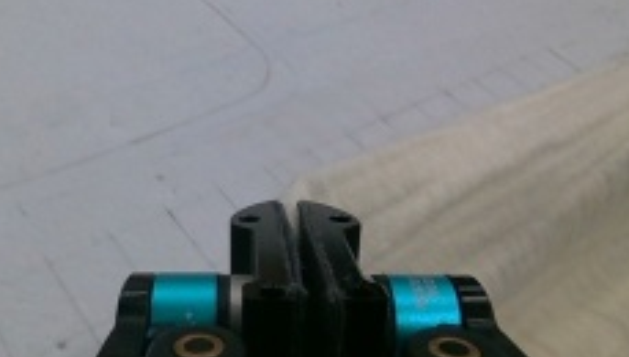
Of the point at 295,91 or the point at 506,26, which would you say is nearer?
the point at 295,91

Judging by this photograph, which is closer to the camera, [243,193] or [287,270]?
[287,270]

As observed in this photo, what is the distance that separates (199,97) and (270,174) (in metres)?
0.045

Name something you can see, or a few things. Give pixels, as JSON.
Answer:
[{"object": "cloth", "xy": [611, 196]}]

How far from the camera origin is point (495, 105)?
264 millimetres

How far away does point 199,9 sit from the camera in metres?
0.266

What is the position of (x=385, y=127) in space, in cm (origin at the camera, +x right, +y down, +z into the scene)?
(2.6, -1.9, 23.6)

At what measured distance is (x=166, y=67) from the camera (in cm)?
23.0

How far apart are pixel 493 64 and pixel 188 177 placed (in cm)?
16.5

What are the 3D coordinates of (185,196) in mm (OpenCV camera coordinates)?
(-41, 6, 185)

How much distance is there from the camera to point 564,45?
12.69 inches

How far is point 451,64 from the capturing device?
283 mm

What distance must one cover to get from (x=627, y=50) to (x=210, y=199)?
0.827 ft

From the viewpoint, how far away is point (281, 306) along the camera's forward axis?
0.079 m

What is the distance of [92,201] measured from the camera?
0.174m

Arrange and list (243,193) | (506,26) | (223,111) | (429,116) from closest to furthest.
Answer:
(243,193)
(223,111)
(429,116)
(506,26)

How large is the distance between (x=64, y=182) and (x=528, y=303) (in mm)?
147

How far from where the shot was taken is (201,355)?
6.7cm
